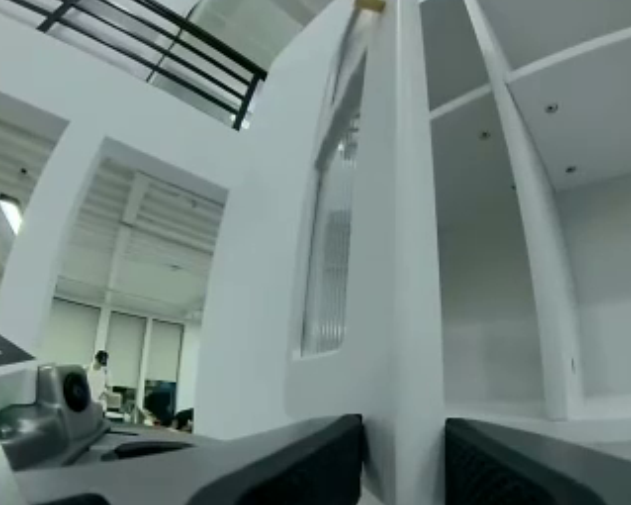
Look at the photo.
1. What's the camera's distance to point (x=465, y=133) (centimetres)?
Its depth is about 31.3 centimetres.
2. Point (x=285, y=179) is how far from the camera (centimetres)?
121.9 centimetres, roughly.
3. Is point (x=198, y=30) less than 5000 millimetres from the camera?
Yes
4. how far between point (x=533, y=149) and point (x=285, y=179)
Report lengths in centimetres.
I get 103.8 centimetres.
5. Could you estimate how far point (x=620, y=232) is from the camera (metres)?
0.271 metres.
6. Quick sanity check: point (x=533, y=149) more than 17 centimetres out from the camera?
Yes
